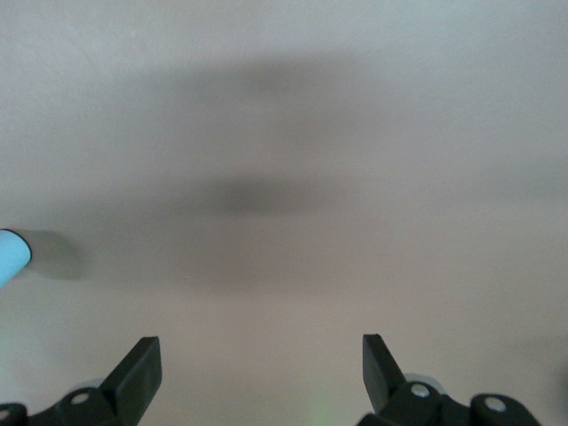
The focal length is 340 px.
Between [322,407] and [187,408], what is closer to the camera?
[322,407]

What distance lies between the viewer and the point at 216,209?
39.6 cm

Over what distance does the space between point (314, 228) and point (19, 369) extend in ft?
1.995

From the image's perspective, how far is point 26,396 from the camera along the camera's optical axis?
2.105 feet

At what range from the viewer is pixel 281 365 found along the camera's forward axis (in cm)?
49.2

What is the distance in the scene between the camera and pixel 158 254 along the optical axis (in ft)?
1.442

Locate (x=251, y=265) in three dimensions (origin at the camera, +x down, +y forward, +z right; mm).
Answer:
(63, 422, -43)

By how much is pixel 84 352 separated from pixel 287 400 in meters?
0.340

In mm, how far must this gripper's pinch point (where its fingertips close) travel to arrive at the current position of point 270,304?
288

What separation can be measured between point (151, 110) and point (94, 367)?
1.521 ft

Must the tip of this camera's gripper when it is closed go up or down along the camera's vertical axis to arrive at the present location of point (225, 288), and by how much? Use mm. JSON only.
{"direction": "down", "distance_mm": 37}

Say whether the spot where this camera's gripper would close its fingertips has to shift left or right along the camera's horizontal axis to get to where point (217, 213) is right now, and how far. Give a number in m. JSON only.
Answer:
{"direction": "left", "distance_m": 0.068}

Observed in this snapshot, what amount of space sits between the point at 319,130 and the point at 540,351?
1.226 feet

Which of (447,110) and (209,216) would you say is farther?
(209,216)

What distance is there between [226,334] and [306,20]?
399mm

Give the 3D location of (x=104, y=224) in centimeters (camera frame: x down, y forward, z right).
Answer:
(1.2, 43.3, -23.1)

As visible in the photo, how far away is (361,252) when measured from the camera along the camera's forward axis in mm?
388

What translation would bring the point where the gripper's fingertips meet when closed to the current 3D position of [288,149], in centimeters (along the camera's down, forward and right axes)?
(-12.6, 18.6, 1.3)

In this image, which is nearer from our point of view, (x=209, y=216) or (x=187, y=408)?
(x=209, y=216)

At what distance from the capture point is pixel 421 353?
44.0cm

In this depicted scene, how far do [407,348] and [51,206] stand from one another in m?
0.492

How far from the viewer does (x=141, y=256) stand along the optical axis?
446 mm

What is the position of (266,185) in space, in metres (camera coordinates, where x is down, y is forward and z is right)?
(-0.031, 0.372, -0.021)

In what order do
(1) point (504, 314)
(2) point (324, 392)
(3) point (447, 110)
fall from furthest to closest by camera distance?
(2) point (324, 392) > (1) point (504, 314) > (3) point (447, 110)

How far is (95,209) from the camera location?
425mm

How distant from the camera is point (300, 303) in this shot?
1.431ft

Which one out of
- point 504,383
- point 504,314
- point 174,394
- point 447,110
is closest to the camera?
point 447,110
